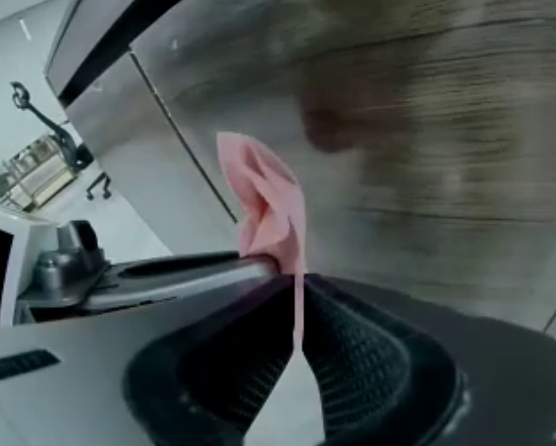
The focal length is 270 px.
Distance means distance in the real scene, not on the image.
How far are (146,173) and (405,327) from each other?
0.43 meters

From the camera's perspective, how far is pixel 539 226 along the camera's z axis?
142mm

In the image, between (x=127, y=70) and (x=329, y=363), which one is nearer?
(x=329, y=363)

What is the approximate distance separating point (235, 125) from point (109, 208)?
2052 mm

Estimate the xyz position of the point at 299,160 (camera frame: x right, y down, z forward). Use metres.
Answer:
(0.017, -0.049, 0.212)

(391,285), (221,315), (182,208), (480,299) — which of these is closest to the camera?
(221,315)

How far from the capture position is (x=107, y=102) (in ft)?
1.04

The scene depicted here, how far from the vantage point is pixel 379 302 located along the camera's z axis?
0.295 feet

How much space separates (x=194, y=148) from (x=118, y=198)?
2.01 meters

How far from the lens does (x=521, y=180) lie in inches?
4.97

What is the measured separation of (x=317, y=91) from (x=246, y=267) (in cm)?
11.4

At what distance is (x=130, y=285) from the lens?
0.13 meters

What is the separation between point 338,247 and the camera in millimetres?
280

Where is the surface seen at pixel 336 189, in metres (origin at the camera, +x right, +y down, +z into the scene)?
(0.047, -0.026, 0.215)

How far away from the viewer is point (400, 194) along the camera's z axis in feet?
0.61

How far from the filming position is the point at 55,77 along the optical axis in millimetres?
368

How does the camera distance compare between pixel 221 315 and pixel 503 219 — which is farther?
pixel 503 219

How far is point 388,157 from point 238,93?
0.12 metres

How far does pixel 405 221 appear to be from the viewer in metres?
0.20

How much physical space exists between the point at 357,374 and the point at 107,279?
13.0 cm

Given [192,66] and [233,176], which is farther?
[192,66]

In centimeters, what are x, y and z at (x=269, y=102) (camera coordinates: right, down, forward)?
(-0.7, -8.7, 18.2)

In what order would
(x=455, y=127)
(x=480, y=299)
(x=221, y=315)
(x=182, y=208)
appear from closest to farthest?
(x=221, y=315) → (x=455, y=127) → (x=480, y=299) → (x=182, y=208)
